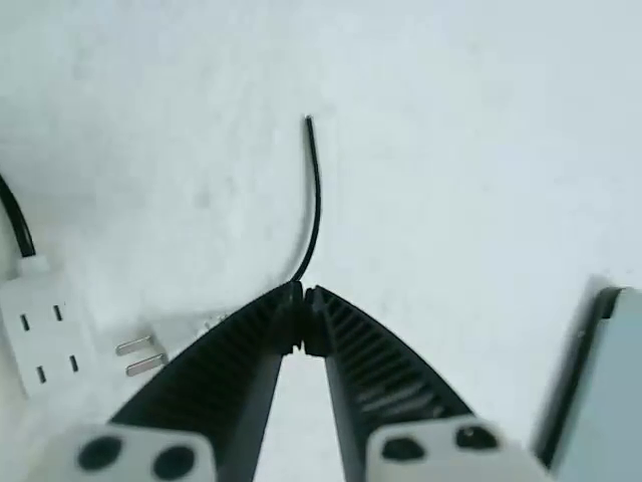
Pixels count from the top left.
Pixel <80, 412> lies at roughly twenty-one centimetres from the camera.
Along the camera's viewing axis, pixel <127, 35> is twenty-two centimetres out.
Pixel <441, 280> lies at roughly twenty-nine centimetres from the camera.
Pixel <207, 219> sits twenty-four centimetres from the camera.
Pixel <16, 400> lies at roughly twenty centimetres from the camera.
